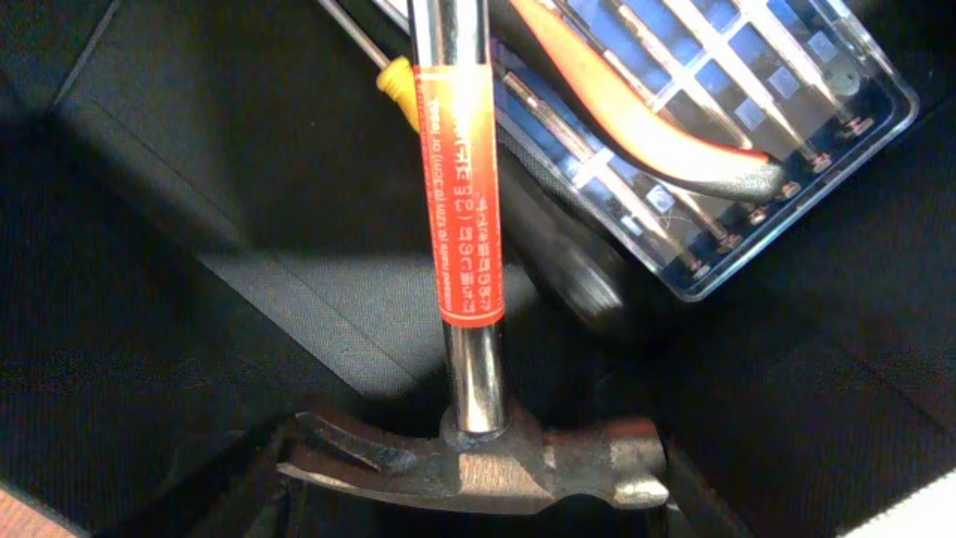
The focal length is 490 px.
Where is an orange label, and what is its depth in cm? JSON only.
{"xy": [456, 99], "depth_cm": 6.0}
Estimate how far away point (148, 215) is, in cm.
13.9
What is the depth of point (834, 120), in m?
0.100
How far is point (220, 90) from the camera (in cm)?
12.9
